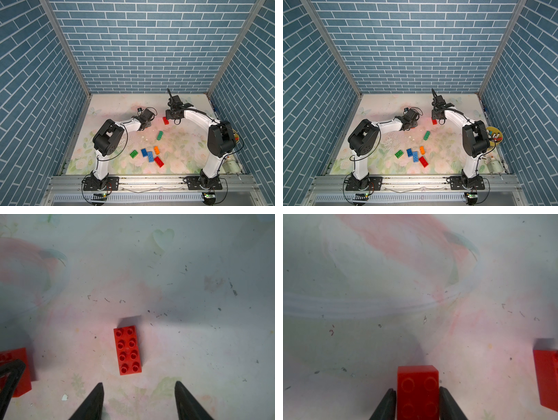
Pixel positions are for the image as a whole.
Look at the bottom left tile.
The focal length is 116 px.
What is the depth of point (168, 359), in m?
0.181
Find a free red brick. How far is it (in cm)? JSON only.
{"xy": [127, 350], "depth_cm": 16.7}
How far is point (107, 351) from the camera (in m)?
0.189
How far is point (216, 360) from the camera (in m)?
0.177
